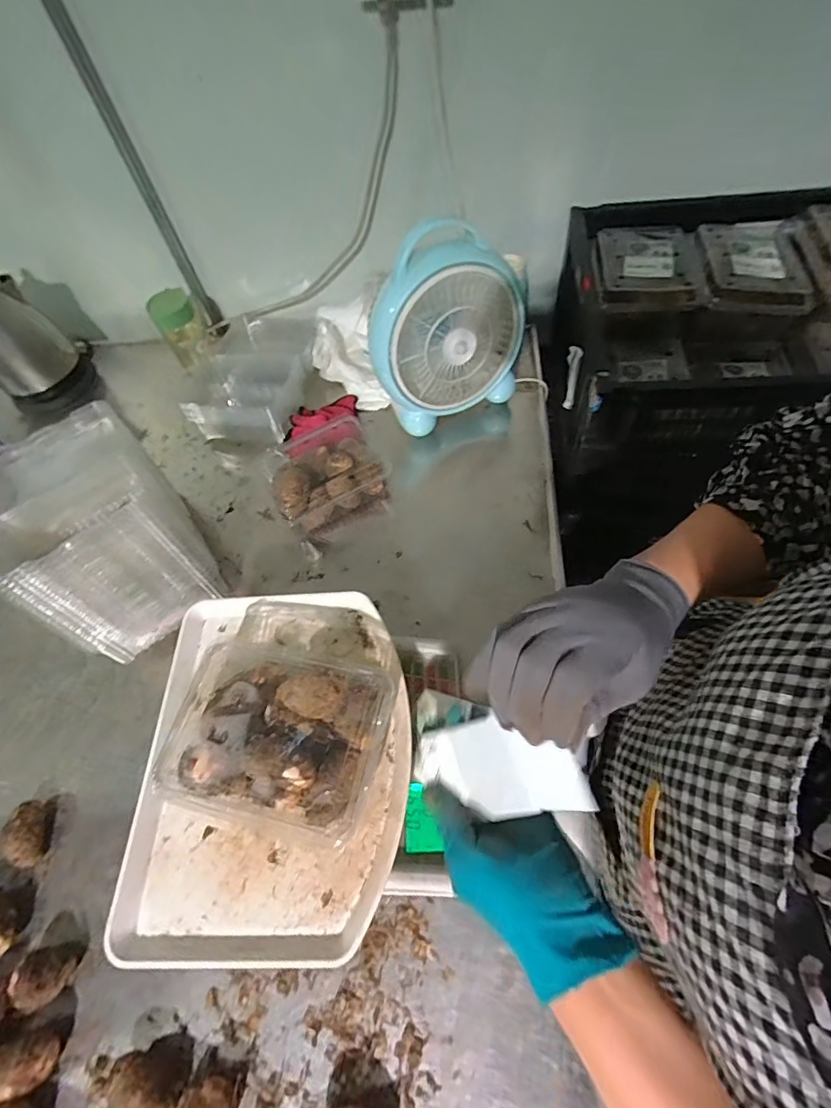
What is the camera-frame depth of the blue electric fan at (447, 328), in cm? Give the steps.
Edge pixels: (424, 221), (424, 437)
Real size parallel to the image plane ≈ 29.5 cm
Apparent size = 437 - 221 = 216 px
Focal length ≈ 480 px
Depth = focal length * real size / apparent size = 480 * 29.5 / 216 = 65.6 cm
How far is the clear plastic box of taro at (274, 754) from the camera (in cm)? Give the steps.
Edge pixels: (179, 713), (378, 765)
Real size parallel to the image plane ≈ 16.9 cm
Apparent size = sqrt((378 - 179)^2 + (765 - 713)^2) = 206 px
Depth = focal length * real size / apparent size = 480 * 16.9 / 206 = 39.4 cm
